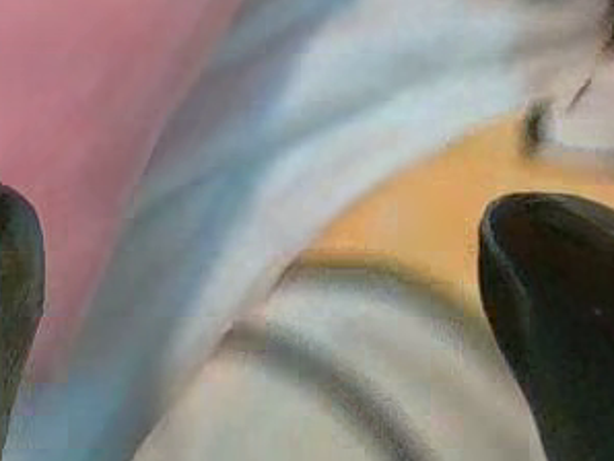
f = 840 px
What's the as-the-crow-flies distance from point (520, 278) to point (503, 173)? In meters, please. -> Roughly 0.144 m.
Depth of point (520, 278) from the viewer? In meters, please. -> Roughly 0.100 m.
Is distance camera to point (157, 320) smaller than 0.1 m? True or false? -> False.
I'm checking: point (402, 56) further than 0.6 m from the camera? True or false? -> False.
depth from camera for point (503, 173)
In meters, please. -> Roughly 0.240 m.
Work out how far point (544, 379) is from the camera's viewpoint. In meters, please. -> Roughly 0.096 m.
